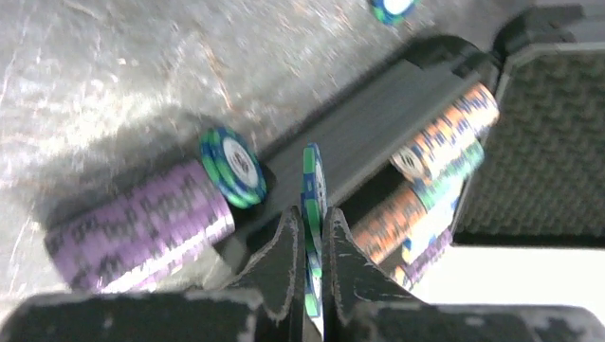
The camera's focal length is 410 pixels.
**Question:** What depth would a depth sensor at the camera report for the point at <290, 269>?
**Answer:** 90 mm

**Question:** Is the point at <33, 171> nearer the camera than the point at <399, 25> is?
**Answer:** yes

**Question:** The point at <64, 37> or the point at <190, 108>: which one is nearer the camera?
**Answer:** the point at <64, 37>

